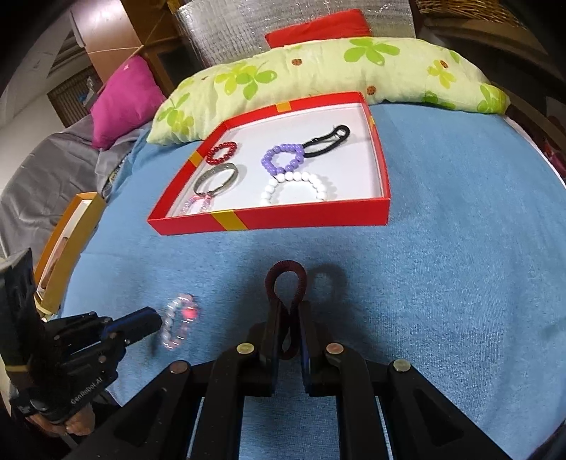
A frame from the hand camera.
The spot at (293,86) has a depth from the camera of 30.4 cm.
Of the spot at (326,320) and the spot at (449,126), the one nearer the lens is the spot at (326,320).
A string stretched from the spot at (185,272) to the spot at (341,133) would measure 25.3 cm.
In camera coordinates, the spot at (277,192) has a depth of 21.5 cm.
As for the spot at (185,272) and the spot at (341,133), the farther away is the spot at (341,133).
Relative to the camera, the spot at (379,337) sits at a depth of 11.9 cm.
